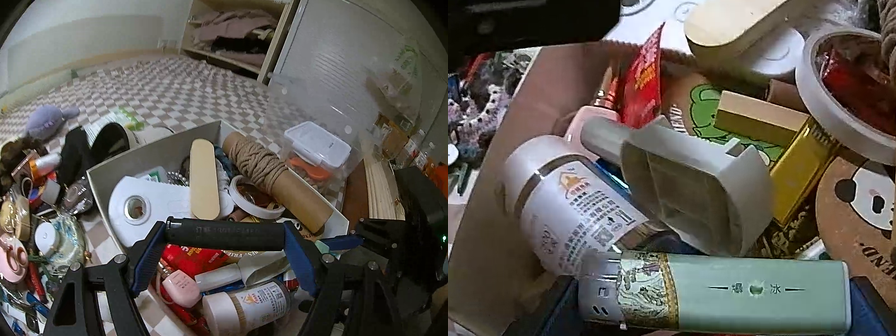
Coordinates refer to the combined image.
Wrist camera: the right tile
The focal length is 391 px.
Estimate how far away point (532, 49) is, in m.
0.333
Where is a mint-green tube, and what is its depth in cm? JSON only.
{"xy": [723, 293], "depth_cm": 10.1}
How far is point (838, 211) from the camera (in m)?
0.147
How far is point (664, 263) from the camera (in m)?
0.105
